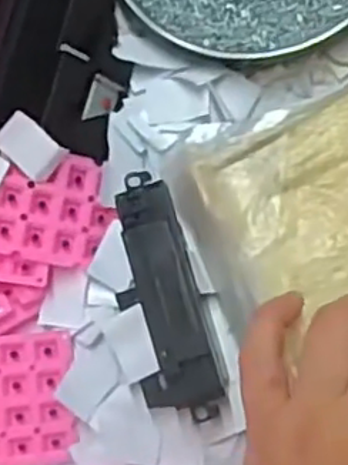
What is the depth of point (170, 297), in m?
0.333
